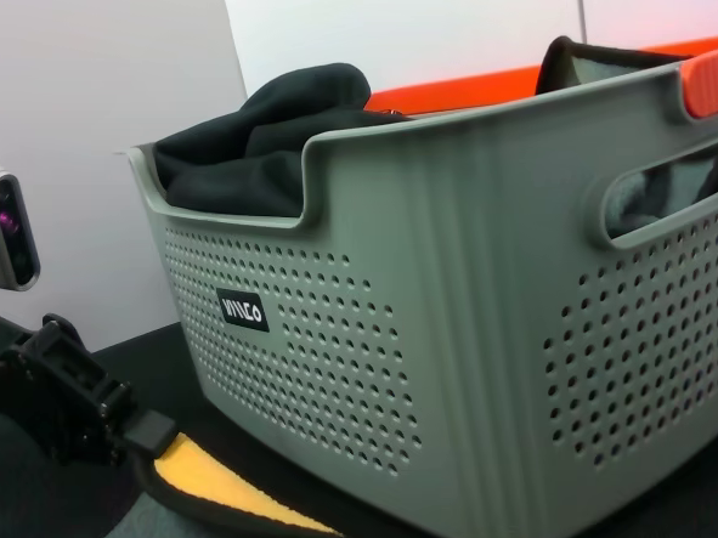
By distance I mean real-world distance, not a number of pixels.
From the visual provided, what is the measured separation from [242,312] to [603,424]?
0.20m

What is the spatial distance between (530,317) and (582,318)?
0.03 metres

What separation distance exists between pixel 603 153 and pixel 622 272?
0.180 feet

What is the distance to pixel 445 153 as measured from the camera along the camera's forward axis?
0.27 metres

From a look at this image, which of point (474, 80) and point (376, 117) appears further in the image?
point (474, 80)

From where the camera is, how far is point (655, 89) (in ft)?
0.98

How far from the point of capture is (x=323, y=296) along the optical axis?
0.35 metres

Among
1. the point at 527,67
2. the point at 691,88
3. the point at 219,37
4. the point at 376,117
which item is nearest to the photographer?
the point at 691,88

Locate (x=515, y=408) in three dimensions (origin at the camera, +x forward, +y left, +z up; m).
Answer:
(0.306, -0.065, -0.058)

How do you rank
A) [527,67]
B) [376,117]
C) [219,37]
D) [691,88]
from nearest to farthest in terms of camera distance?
[691,88]
[376,117]
[527,67]
[219,37]

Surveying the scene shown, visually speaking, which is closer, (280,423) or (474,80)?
(280,423)

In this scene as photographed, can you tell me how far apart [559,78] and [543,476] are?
27.0 centimetres

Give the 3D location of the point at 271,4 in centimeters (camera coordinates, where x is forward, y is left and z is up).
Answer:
(74.3, 8.7, 26.5)

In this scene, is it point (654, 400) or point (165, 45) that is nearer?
point (654, 400)

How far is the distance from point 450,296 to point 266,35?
551mm

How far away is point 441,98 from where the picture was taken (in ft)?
2.12

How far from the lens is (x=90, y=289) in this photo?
69.9 cm

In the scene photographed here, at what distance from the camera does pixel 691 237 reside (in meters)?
0.34

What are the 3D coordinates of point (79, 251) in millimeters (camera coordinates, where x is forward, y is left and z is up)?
(685, 256, 16)

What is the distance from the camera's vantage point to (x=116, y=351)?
721 millimetres

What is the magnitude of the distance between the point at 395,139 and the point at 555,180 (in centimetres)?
6.5

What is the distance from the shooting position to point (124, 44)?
0.69m

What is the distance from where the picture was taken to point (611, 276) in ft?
1.02
